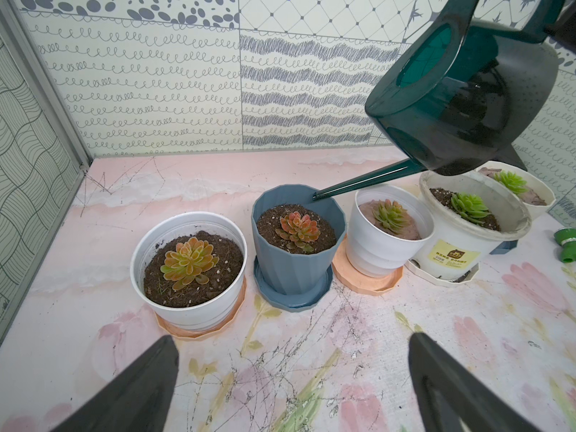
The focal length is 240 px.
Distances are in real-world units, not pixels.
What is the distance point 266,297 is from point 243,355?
77 millimetres

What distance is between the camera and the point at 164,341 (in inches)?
3.56

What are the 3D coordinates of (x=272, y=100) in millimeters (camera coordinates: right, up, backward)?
(-41, 285, -633)

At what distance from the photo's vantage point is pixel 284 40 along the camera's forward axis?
1.801ft

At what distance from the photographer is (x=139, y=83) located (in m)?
0.541

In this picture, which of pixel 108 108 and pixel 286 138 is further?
pixel 286 138

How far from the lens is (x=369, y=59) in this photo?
0.623 metres

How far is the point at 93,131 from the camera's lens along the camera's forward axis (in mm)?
585

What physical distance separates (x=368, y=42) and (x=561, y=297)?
2.138 ft

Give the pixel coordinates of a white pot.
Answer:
(382, 239)

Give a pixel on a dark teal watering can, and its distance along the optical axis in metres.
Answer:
[468,97], 0.240 metres

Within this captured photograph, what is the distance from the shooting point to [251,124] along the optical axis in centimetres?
66.2

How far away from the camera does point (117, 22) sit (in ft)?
1.528

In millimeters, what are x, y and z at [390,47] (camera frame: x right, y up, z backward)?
(267, 411, -616)

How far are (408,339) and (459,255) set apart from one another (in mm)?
153

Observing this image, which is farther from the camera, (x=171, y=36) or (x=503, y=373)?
(x=171, y=36)

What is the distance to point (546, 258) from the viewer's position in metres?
0.512

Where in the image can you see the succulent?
(509,182)

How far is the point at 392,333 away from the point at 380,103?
0.312m

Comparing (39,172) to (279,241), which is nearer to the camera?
(279,241)
